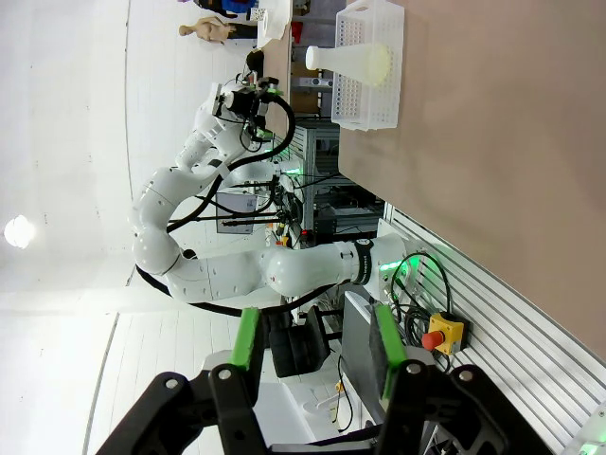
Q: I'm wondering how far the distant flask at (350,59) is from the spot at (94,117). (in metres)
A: roughly 4.264 m
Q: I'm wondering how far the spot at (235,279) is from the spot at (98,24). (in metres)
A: roughly 4.554 m
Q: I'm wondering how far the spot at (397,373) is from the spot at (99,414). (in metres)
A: roughly 2.892 m
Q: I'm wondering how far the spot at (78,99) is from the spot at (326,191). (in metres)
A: roughly 3.581 m
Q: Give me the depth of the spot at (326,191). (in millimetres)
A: roughly 2370 mm
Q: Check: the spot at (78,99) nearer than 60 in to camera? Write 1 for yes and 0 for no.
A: 0
